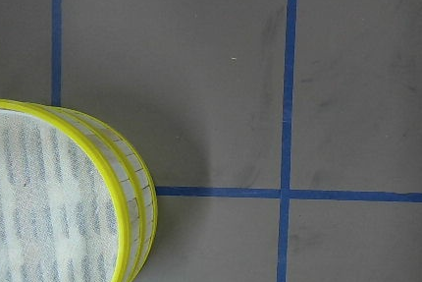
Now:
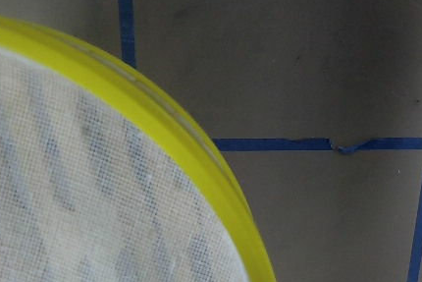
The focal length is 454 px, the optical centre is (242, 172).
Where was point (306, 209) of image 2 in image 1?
[409, 248]
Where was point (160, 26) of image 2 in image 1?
[309, 112]
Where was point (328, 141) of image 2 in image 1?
out of view
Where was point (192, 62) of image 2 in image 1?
[330, 136]
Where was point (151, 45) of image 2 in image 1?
[302, 125]
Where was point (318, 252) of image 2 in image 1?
out of view
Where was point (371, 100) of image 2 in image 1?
out of view
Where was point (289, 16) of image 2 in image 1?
[397, 107]
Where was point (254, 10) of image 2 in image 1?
[374, 102]
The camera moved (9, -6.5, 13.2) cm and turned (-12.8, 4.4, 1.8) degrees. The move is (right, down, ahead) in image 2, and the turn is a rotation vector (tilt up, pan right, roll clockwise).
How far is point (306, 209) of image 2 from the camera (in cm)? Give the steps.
Same point in image 1: (409, 248)
Lens distortion: small
Without the rotation = (409, 248) rotated by (12.8, -4.4, -1.8) degrees = (369, 141)
Disparity in y = 141 - 209 = -68 px
Pixels from centre = 141 - 172 = -31 px
Depth = (focal length * move down - pixels from centre * move ahead) / disparity = (454 * (-6.5) - (-31) * 13.2) / (-68) = (-2951 - (-409.2)) / (-68) = -2541.8 / (-68) = 37.4 cm
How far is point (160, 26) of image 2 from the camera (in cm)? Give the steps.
Same point in image 1: (309, 112)
Lens distortion: small
Without the rotation = (309, 112) rotated by (12.8, -4.4, -1.8) degrees = (273, 3)
Disparity in x = 273 - 160 = 113 px
Pixels from centre = 273 - 242 = 31 px
Depth = (focal length * move right - pixels from centre * move ahead) / disparity = (454 * 9 - 31 * 13.2) / 113 = (4086 - 409.2) / 113 = 3676.8 / 113 = 32.5 cm
